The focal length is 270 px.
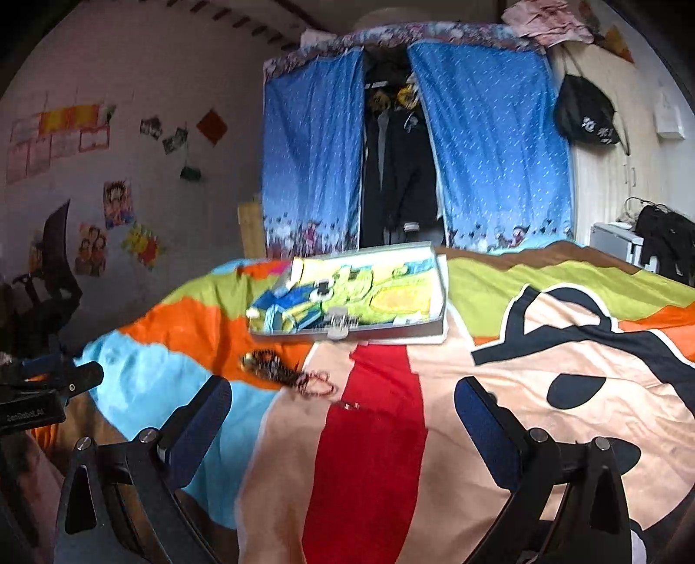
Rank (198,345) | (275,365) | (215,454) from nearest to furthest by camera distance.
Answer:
(215,454) → (275,365) → (198,345)

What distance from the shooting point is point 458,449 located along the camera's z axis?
0.737 ft

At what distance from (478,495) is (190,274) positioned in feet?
8.267

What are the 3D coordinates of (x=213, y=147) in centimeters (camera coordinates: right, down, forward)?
(-128.8, -153.1, 209.4)

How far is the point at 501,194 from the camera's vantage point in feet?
3.162

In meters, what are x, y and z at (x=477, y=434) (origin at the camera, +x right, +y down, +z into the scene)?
(0.049, 0.048, 0.080)

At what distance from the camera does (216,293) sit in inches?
25.52

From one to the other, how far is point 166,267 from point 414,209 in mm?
1979

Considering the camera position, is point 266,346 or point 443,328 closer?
point 443,328

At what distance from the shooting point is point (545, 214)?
0.856 metres

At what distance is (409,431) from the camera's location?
267mm

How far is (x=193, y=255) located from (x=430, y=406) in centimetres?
242.0

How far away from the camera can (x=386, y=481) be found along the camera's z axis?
0.692 ft

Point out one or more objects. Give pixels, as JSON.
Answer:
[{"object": "small ring", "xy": [350, 406]}]

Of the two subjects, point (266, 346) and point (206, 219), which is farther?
point (206, 219)

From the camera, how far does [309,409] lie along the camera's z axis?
303mm

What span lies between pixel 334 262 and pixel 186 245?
2024mm

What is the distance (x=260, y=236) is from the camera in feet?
5.758
